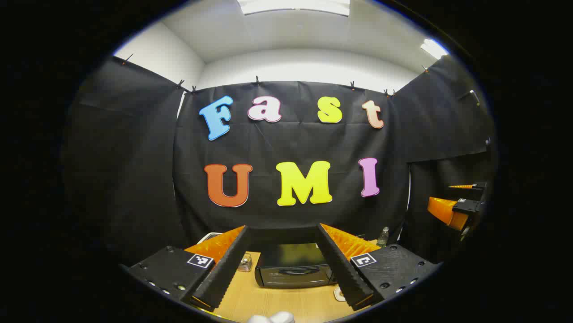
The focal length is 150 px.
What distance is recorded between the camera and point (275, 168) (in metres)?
0.791

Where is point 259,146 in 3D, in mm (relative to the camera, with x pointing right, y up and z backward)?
(-144, 114, -807)

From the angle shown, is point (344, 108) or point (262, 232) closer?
point (262, 232)

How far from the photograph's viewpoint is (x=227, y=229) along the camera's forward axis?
28.15 inches

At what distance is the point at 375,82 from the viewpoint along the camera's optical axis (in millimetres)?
891

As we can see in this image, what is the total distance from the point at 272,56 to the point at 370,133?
120.0 centimetres

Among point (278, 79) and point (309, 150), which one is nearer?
point (309, 150)

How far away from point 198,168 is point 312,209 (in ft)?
2.378

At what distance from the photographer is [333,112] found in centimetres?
86.3

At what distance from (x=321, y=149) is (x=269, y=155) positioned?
30.5 cm

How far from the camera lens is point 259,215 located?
29.19 inches

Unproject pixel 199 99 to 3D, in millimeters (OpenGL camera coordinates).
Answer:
(-635, 544, -820)

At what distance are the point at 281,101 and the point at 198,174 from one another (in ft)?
2.408

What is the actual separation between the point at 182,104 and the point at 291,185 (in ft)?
3.319

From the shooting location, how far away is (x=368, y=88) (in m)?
0.915

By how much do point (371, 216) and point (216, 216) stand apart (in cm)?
98.3

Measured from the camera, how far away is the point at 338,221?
2.475 feet

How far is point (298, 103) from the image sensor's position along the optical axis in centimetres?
85.9

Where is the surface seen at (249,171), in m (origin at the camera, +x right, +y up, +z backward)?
(-0.199, -0.048, -0.775)

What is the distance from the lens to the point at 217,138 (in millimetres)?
796

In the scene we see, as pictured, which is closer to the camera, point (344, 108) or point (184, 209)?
point (184, 209)
